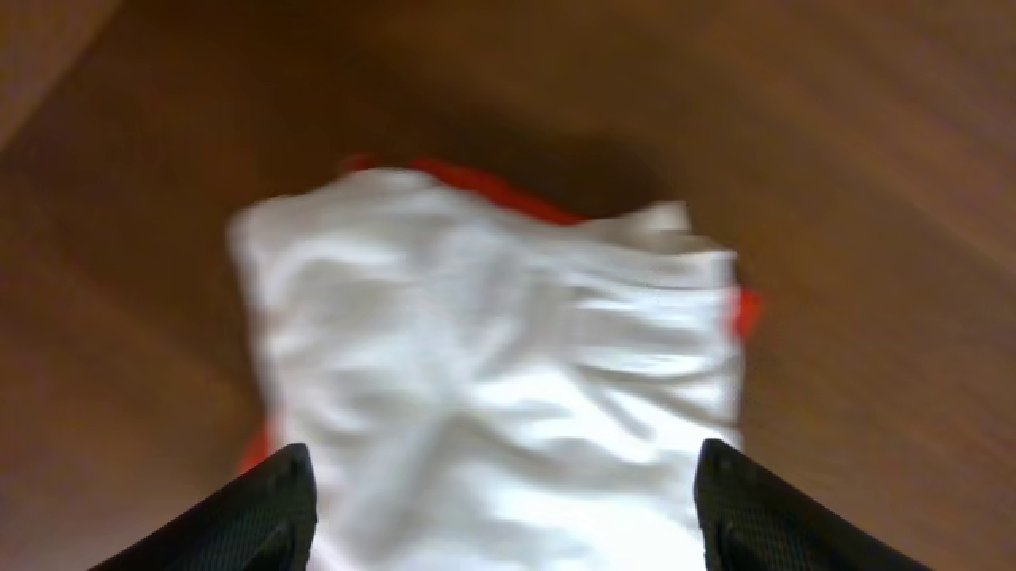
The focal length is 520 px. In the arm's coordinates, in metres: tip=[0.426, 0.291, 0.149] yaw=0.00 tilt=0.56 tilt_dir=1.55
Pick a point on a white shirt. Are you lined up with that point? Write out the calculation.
White shirt: at (494, 365)
Where the gripper would land: (503, 404)
Offset right in the image ~ -0.003 m
Offset up in the image ~ 0.014 m
Image right, in the arm's axes = (cos(yaw), sin(yaw)) = (cos(0.00), sin(0.00)) = (1.000, 0.000)
Image up, in the arm's axes = (-sin(yaw), cos(yaw)) = (0.000, 1.000)
Move = offset right * image right + offset up * image up = -0.003 * (1.000, 0.000) + 0.014 * (0.000, 1.000) = (-0.003, 0.014) m
Goal = tip + move = (0.426, 0.291) + (-0.003, 0.014) = (0.423, 0.305) m
Length of the move = sqrt((-0.003)**2 + 0.014**2) = 0.014 m
Lined up (within 0.02 m)? 0.014 < 0.02, so yes
